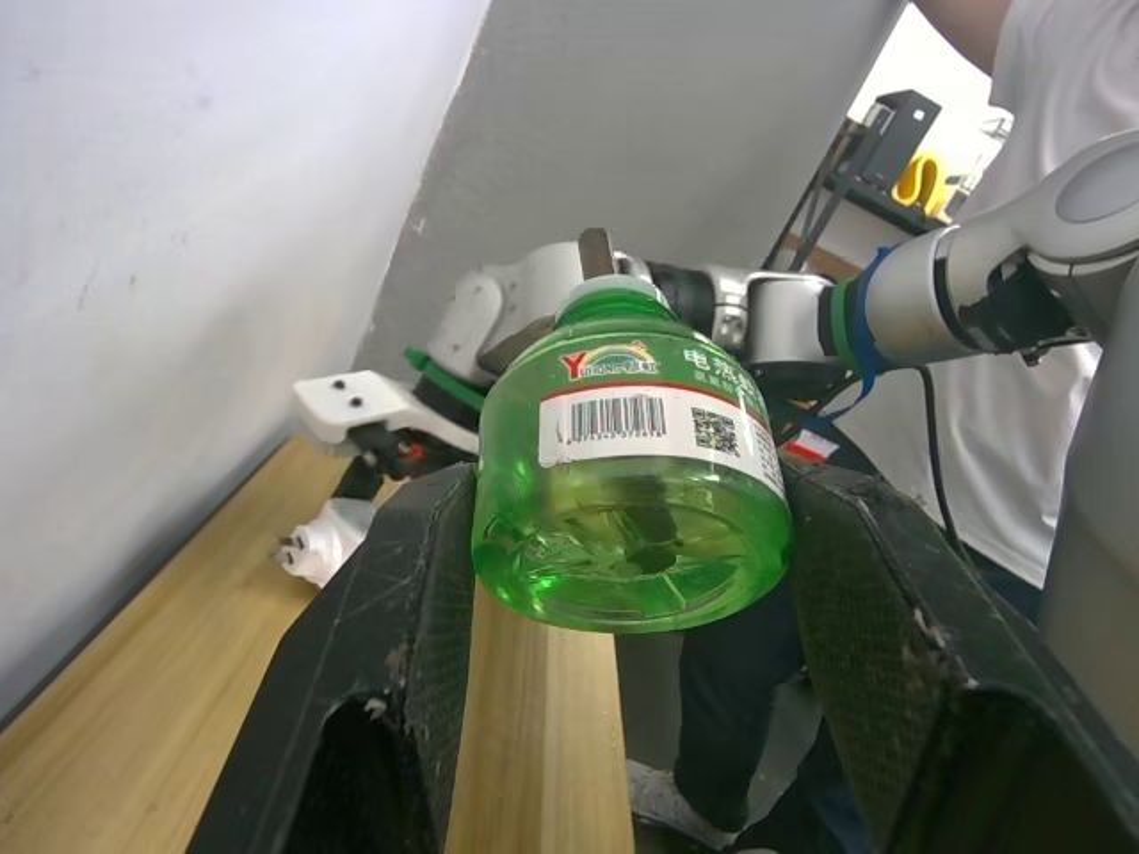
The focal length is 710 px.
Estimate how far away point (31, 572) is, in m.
0.277
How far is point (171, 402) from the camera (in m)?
0.335
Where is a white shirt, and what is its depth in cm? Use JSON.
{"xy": [1065, 72], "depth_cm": 70.6}
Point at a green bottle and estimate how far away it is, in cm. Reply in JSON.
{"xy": [630, 507], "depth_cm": 8.5}
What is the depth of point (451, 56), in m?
0.577
